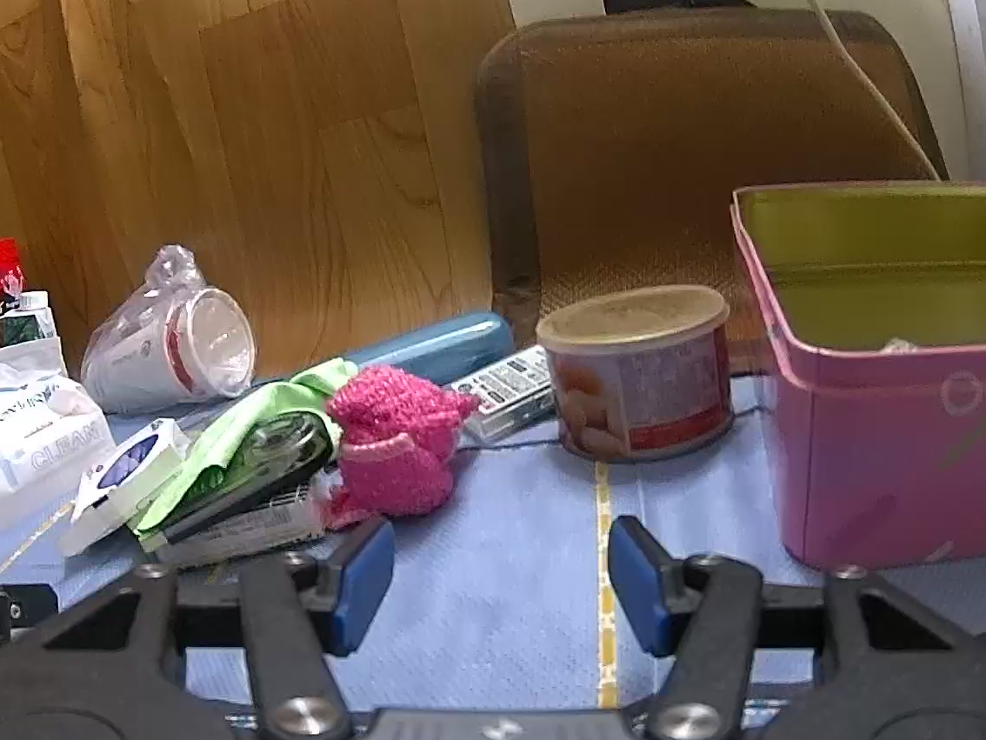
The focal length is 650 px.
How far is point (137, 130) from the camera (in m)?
0.495
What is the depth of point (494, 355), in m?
0.370
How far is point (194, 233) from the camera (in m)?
0.528
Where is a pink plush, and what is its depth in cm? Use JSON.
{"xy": [400, 420], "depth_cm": 24.1}
